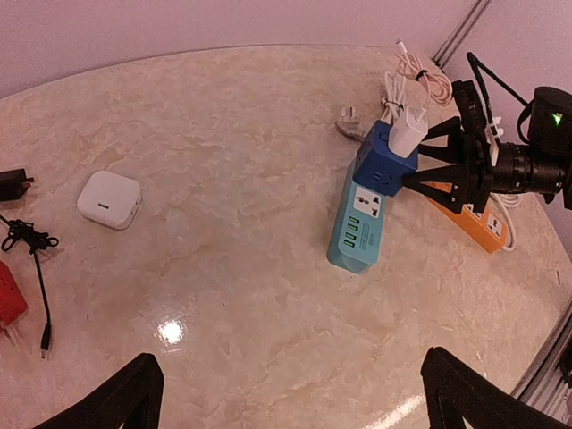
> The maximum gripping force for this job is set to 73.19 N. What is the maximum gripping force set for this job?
The maximum gripping force is set to 73.19 N.
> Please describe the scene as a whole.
A shiny, light-coloured table holds several electrical items, with a black mechanical hand reaching in from the right towards a blue block and a white plug. A teal unit with outlets and an orange unit lie nearby, along with white cables. On the left are a white square object with rounded corners, a black cable and part of a red object.
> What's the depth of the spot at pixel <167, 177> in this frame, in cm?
34.8
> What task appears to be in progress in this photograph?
Handling power strips and plugs
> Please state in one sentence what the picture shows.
The picture shows a black robotic hand beside a group of power strips, plugs and cables on a pale, glossy tabletop.
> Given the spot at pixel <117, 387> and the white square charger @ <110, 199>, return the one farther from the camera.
white square charger @ <110, 199>
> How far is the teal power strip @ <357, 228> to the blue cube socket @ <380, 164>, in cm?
7.6
